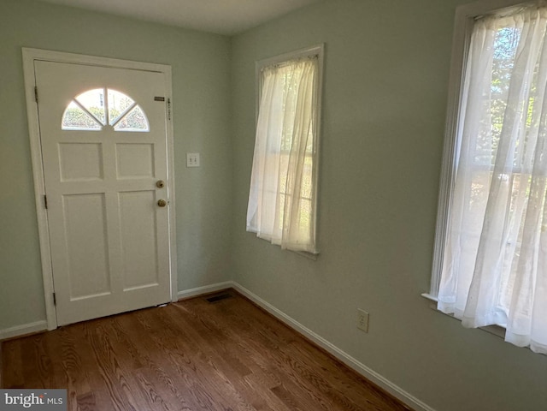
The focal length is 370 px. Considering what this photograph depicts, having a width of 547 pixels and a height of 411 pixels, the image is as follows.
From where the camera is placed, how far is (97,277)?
113 inches

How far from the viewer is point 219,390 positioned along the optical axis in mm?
2113

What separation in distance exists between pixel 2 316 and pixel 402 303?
2.66m

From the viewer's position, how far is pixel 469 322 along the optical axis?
5.07ft

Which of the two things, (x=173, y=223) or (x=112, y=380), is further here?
(x=173, y=223)

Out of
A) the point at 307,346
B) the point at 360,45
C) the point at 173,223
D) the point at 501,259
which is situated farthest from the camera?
the point at 173,223

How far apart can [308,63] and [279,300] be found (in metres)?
1.79

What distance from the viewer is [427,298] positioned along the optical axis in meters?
1.82

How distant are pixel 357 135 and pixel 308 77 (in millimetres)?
549

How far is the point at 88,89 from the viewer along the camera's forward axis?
103 inches

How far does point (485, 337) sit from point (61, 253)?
272cm

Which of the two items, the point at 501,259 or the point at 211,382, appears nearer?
the point at 501,259

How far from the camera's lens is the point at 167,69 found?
292 centimetres

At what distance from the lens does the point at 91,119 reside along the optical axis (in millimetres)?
2660

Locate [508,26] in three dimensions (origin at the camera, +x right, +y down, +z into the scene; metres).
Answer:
(0.91, -0.69, 1.42)

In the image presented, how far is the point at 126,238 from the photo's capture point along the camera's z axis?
9.61 ft

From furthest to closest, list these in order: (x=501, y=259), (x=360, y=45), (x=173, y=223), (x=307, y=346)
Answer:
1. (x=173, y=223)
2. (x=307, y=346)
3. (x=360, y=45)
4. (x=501, y=259)

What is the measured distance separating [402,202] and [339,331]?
39.3 inches

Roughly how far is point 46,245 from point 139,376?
1183 mm

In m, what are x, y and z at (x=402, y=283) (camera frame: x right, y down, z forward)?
(0.69, 0.42, 1.96)

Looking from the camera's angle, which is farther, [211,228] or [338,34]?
[211,228]

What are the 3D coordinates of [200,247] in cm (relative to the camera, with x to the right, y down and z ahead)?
(-67, 38, 334)

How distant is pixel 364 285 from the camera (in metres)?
2.19
